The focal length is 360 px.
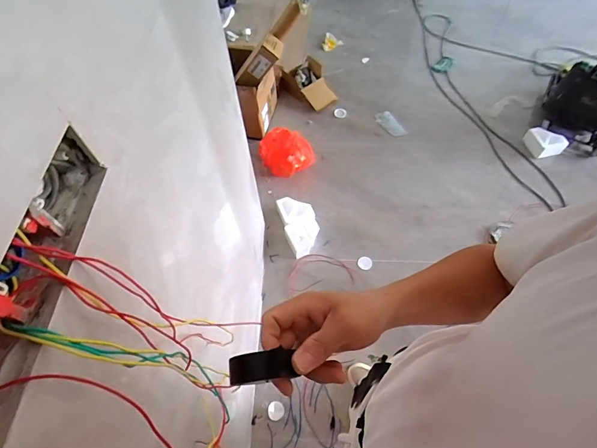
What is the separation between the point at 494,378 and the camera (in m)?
0.28

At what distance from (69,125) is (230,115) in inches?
26.28

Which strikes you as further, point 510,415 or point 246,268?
point 246,268

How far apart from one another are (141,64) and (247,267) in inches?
34.36

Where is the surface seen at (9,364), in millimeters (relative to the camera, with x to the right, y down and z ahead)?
(-239, 116, 298)

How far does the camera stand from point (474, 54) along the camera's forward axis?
7.958ft

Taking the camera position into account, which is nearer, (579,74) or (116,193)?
(116,193)

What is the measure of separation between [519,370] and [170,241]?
49.6 cm

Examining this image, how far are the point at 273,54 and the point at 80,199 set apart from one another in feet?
4.86

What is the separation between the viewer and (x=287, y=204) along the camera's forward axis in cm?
174.8

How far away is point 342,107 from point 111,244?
6.261 ft

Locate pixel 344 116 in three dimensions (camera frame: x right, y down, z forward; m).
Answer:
(0.268, -0.630, 2.102)

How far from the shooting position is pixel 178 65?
60.6cm

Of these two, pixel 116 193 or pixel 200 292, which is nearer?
pixel 116 193

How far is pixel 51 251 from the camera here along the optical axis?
0.33 metres

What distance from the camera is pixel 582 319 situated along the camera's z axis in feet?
0.81

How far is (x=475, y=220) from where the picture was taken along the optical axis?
1800mm

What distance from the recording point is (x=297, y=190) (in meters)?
1.84

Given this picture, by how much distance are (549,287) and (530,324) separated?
0.04 m

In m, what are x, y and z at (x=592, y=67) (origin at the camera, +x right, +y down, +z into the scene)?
(1.419, -0.755, 1.737)

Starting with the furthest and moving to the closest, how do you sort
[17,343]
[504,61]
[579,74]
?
[504,61]
[579,74]
[17,343]

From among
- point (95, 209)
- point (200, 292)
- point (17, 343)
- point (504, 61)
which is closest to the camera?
point (17, 343)

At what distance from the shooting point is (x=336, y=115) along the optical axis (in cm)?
213.3
